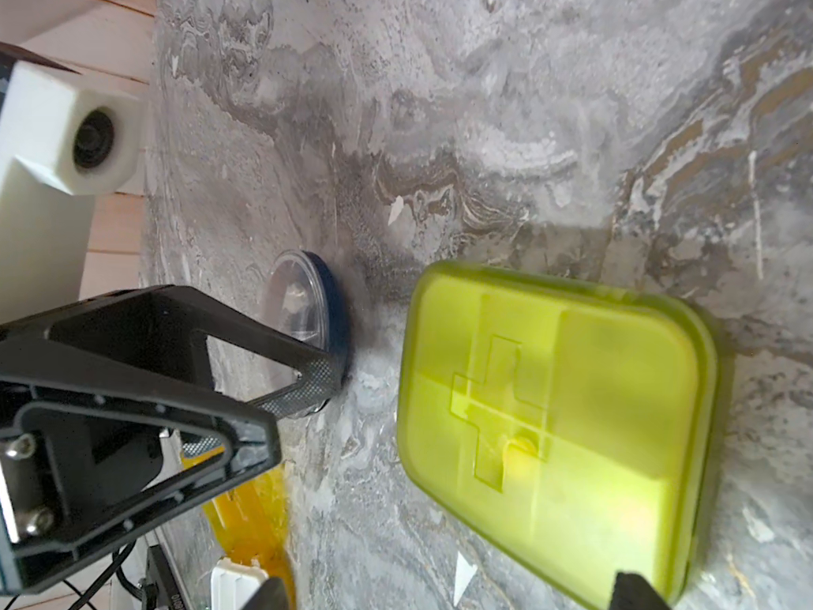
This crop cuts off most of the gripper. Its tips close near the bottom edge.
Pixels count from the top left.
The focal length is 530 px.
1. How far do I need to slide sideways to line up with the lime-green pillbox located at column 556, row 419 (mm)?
I'd say 23 mm to the right.
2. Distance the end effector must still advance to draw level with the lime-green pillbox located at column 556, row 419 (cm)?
4.2 cm or so.
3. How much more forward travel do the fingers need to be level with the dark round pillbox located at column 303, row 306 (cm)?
About 16.2 cm along the axis.
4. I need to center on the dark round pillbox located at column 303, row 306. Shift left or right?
Left, as far as I can tell.
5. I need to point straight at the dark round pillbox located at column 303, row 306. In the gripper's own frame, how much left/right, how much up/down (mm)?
Move 75 mm to the left and 25 mm down.
